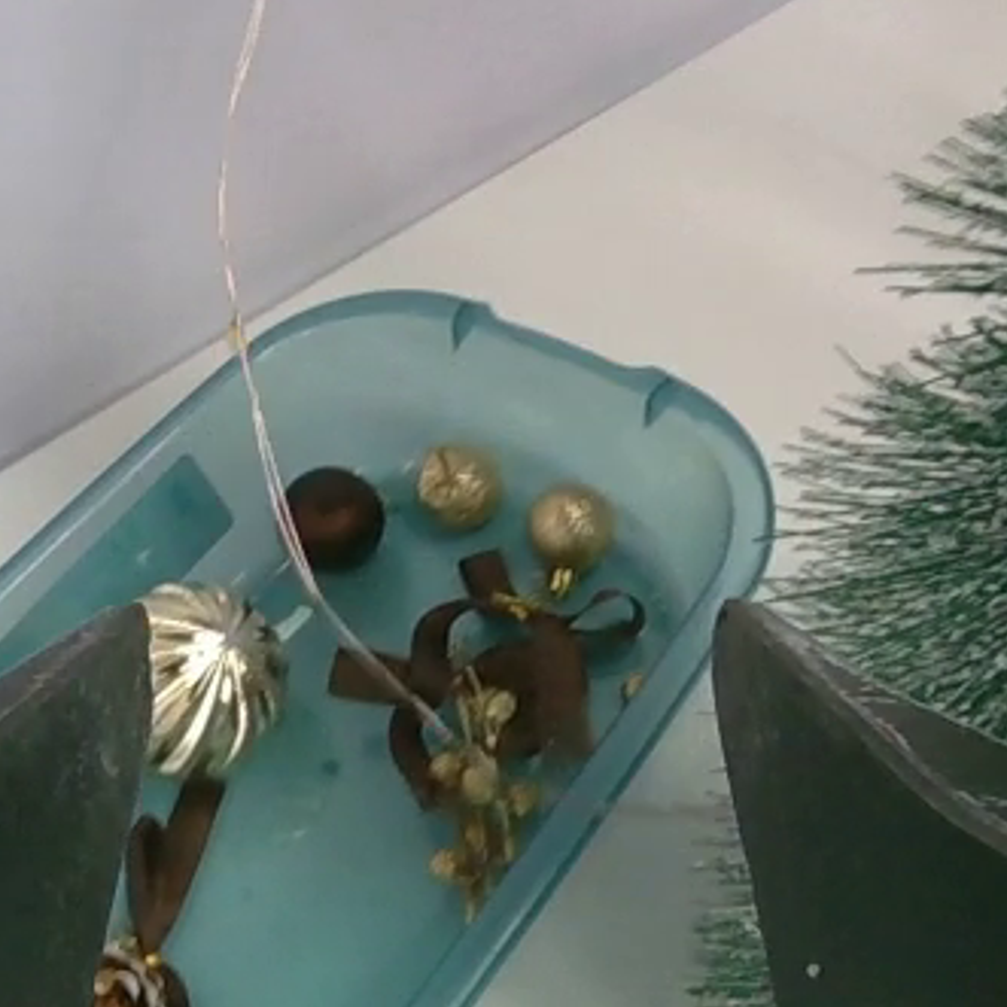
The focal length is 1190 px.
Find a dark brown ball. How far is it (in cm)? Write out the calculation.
Position in the image: (336, 515)
Opposite edges: (323, 467), (357, 568)
Span in the image = √((357 − 323)² + (568 − 467)²) = 107 px
Physical span ≈ 4.7 cm
Distance from the camera = focal length × physical span / span in the image = 1190 × 4.7 / 107 = 52.3 cm
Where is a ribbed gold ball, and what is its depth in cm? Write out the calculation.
Position in the image: (208, 673)
Opposite edges: (212, 587), (219, 778)
Span in the image = √((219 − 212)² + (778 − 587)²) = 191 px
Physical span ≈ 7.4 cm
Distance from the camera = focal length × physical span / span in the image = 1190 × 7.4 / 191 = 46.1 cm
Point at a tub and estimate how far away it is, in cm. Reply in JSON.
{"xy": [466, 317], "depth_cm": 51.7}
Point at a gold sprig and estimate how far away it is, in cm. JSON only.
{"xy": [497, 682], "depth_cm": 46.7}
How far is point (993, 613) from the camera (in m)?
0.20
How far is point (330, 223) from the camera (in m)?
0.69
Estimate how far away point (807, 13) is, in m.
0.77
